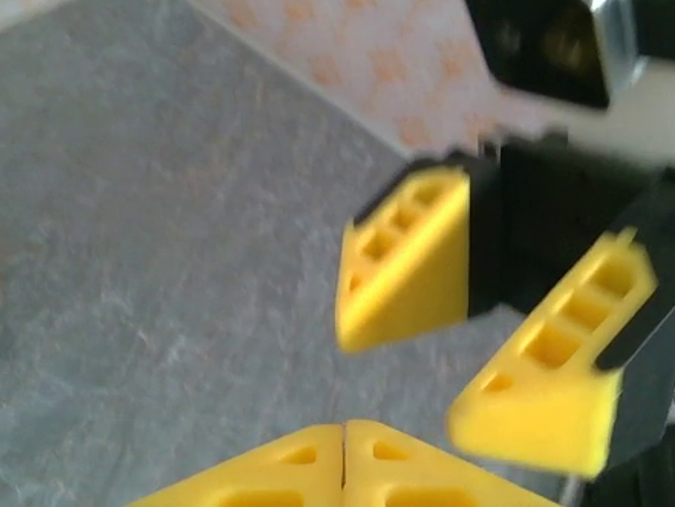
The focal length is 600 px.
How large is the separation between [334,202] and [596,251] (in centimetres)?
48.9

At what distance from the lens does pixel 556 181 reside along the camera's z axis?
0.19 m

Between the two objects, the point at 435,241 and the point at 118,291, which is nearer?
the point at 435,241

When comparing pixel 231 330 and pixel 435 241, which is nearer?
pixel 435 241

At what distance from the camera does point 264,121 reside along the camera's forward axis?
2.186 ft

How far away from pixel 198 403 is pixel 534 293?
33.4cm

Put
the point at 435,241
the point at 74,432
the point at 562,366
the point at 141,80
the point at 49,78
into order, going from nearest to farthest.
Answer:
the point at 562,366
the point at 435,241
the point at 74,432
the point at 49,78
the point at 141,80

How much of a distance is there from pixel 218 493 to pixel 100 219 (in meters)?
0.51

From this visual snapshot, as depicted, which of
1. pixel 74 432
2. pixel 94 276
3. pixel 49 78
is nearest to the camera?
pixel 74 432

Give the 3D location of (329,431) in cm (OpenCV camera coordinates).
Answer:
(-0.1, 2.6, 8.8)

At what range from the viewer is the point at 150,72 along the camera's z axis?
0.65 meters

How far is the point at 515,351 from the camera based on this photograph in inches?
5.77

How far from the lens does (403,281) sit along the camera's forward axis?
184 mm

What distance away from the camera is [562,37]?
0.490ft

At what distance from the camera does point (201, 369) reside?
491 mm

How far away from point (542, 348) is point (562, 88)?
0.07m

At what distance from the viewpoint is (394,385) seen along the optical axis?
1.777 feet

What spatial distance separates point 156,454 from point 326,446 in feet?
1.33

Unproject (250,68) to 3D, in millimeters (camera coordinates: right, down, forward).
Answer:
(-104, -220, 707)

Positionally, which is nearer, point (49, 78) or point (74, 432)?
point (74, 432)

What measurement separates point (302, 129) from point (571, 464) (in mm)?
574

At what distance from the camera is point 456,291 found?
20.6 cm

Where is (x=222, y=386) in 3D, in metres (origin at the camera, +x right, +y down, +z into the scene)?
(-0.093, 0.107, 0.490)
